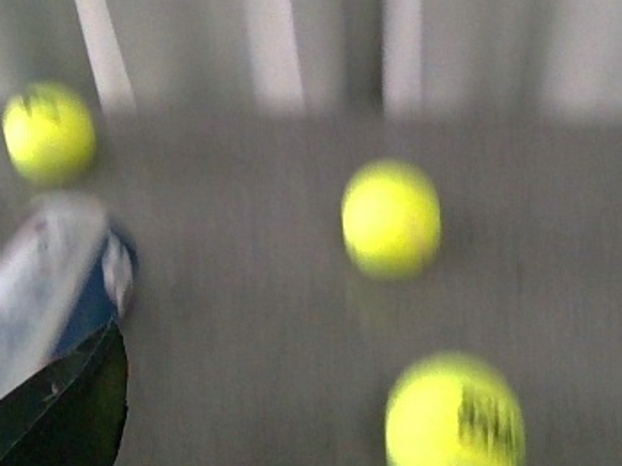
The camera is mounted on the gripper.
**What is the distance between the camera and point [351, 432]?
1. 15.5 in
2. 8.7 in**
1.

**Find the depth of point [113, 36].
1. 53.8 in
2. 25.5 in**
2.

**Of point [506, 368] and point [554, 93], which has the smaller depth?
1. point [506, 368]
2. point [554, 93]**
1.

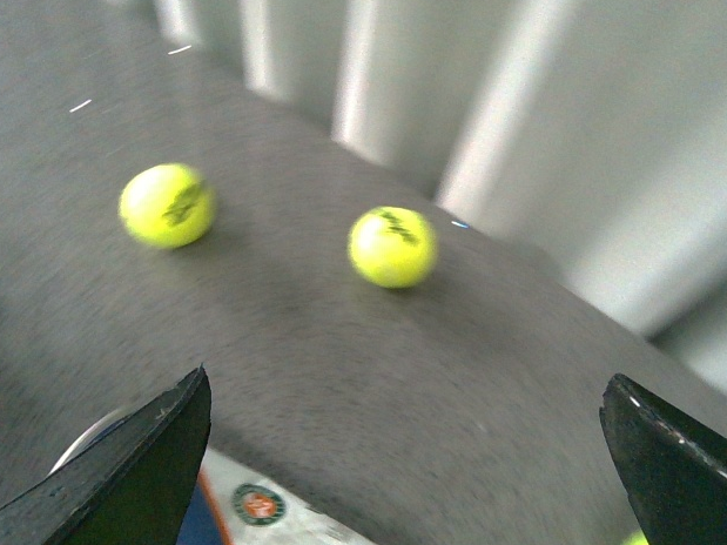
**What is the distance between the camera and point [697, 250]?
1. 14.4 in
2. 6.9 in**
1.

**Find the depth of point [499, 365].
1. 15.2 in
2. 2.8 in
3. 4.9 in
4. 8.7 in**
1.

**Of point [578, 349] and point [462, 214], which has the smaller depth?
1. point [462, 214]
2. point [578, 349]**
2.

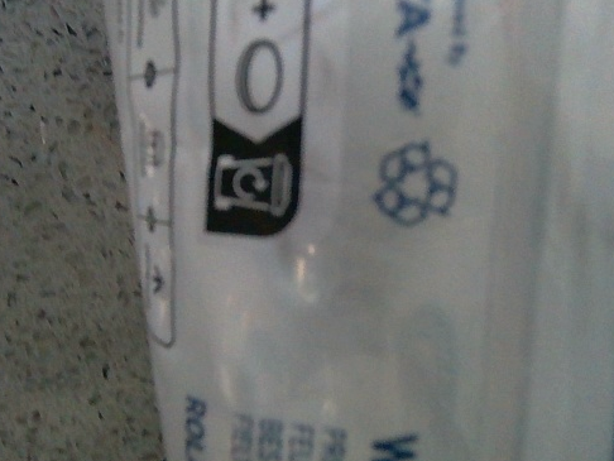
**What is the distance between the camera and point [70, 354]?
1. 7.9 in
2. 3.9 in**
2.

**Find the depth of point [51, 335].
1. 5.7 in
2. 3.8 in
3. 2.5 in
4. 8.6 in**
2.

